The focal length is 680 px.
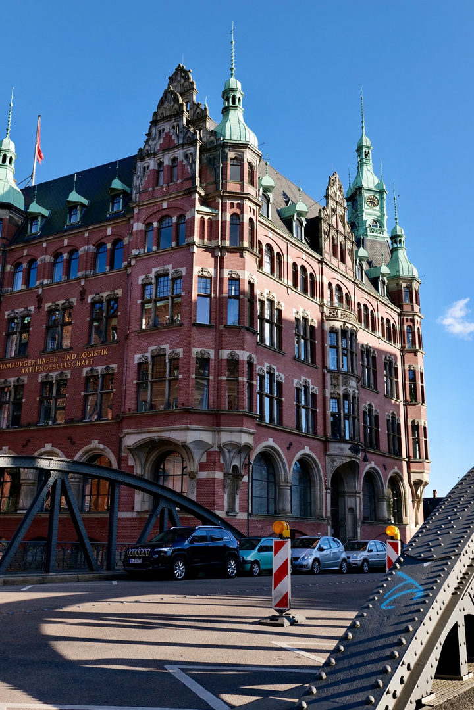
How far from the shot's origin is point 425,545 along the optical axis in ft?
14.1

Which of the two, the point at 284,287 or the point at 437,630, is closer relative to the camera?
the point at 437,630

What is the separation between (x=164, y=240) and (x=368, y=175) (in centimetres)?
3997

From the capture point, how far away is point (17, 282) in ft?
129

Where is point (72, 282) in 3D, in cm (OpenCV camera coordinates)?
(-892, -394, 3678)

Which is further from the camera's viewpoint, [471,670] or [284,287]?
[284,287]

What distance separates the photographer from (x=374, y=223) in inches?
2489

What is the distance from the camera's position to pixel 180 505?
22656 millimetres

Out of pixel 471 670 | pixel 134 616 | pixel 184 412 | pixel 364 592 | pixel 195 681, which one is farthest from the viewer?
pixel 184 412

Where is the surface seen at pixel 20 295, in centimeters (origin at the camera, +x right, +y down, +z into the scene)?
(-1233, -340, 3875)

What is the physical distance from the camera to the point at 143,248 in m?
33.7

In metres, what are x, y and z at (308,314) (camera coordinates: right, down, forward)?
(4.02, -2.28, 38.25)

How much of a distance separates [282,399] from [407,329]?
2052cm

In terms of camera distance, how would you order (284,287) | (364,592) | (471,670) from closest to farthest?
(471,670) → (364,592) → (284,287)

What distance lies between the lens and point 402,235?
183 ft

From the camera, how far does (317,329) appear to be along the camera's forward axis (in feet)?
128

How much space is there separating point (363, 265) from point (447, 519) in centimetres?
4504

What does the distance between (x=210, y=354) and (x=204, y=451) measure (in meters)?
4.32

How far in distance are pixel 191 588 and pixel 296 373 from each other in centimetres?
2109

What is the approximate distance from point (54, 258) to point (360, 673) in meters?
37.3

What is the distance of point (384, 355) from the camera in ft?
156

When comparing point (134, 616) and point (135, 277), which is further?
point (135, 277)

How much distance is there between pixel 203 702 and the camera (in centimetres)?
526
